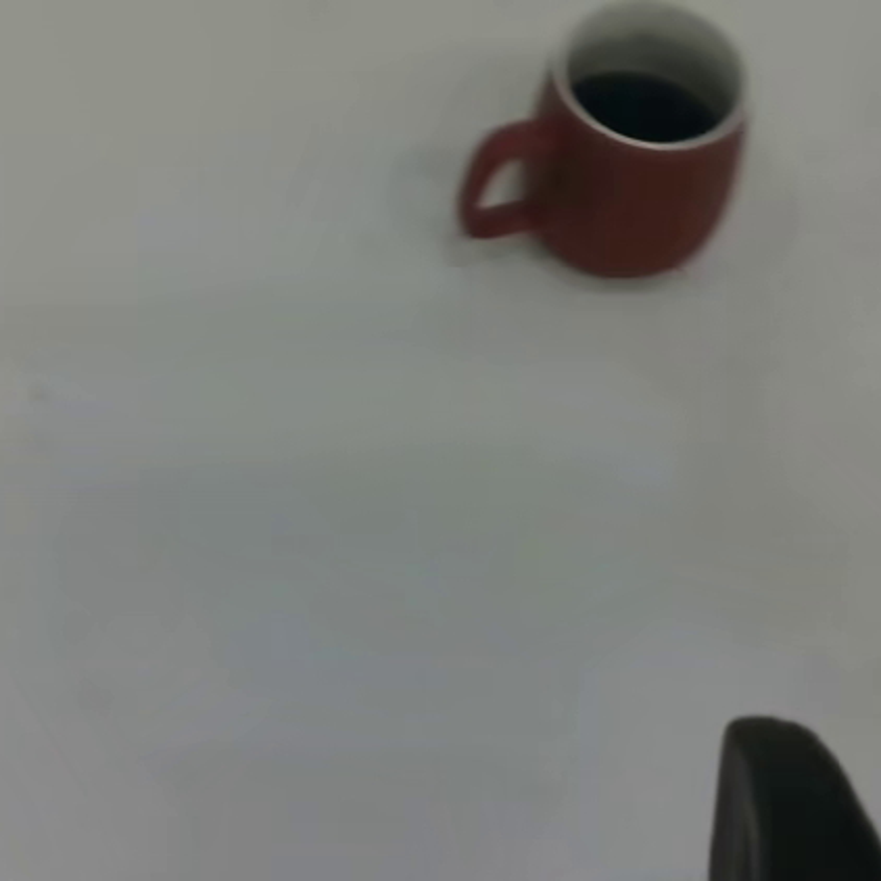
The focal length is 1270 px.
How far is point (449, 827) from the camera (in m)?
0.475
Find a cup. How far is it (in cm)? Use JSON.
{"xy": [633, 145], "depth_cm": 49.5}
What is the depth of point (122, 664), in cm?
50.1
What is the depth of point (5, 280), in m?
0.574
